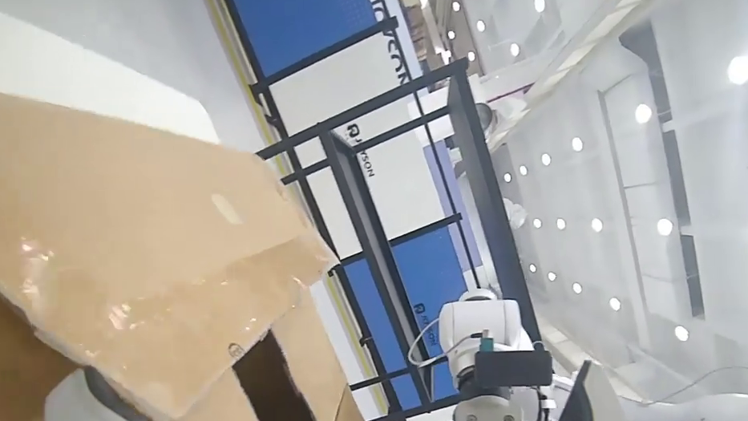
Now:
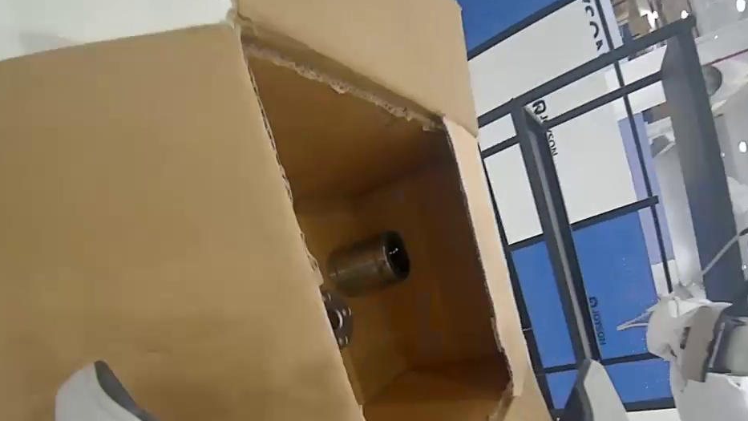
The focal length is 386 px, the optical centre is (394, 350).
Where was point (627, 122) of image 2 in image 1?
[430, 148]
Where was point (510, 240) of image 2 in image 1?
[339, 254]
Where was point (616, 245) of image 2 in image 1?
[432, 257]
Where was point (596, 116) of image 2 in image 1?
[404, 141]
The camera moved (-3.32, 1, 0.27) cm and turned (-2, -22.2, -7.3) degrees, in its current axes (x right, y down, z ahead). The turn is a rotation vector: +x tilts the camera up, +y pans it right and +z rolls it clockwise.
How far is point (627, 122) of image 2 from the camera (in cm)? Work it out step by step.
Same point in image 1: (430, 148)
Lens distortion: too large to triangulate
Depth ≈ 236.2 cm
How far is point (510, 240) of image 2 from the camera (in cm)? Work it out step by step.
Same point in image 1: (339, 254)
Lens distortion: small
Without the rotation = (339, 254) rotated by (2, 22.2, 7.3) degrees = (505, 240)
Disparity in x = 505 - 510 = -5 px, too small to triangulate
Depth ≈ 300.2 cm
